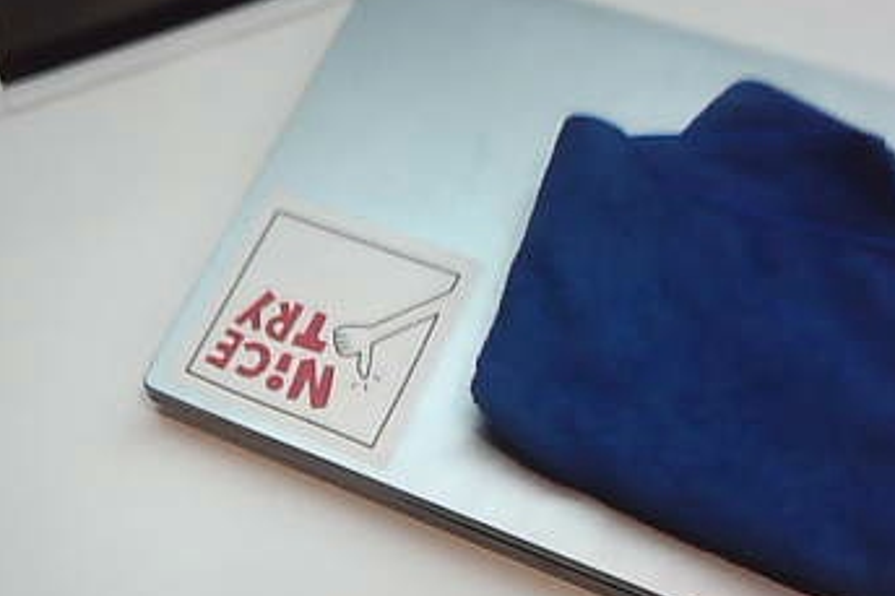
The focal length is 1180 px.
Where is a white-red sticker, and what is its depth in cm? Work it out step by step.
Position in the image: (326, 326)
Endpoints: (238, 278), (423, 360)
Size in the image = sqrt((423 - 238)**2 + (360 - 278)**2) = 202 px
True size ~ 7.8 cm
Distance from the camera = focal length * true size / size in the image = 1180 * 7.8 / 202 = 45.6 cm
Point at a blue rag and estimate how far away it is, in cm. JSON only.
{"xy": [748, 344], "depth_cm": 39.9}
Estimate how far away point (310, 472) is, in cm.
43.2
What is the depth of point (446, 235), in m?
0.449
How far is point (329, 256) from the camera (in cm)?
45.0
